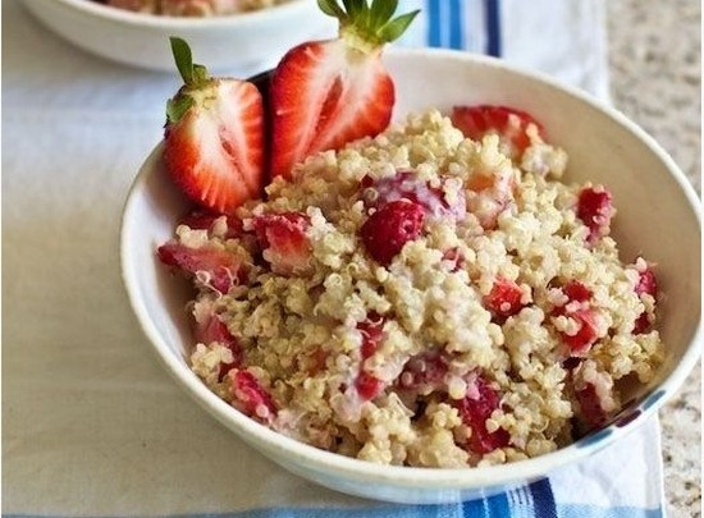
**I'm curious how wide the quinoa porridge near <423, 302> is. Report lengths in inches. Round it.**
5 inches

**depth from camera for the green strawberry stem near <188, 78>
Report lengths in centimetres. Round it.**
49 centimetres

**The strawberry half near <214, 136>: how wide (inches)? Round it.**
1 inch

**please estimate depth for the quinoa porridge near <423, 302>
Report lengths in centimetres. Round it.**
45 centimetres

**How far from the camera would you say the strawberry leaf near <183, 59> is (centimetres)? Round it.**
49 centimetres

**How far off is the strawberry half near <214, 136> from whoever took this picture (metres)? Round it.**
0.50 metres

